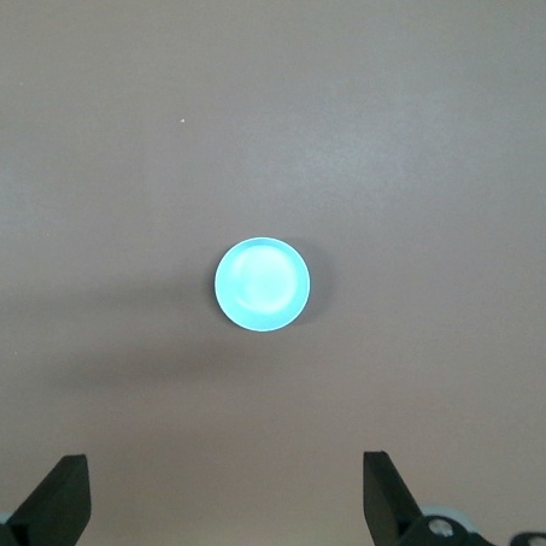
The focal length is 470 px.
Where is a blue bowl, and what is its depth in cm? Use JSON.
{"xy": [263, 280], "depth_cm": 62.5}
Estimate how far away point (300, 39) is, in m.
0.57
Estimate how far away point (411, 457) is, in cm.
66.9
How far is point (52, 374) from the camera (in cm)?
66.6
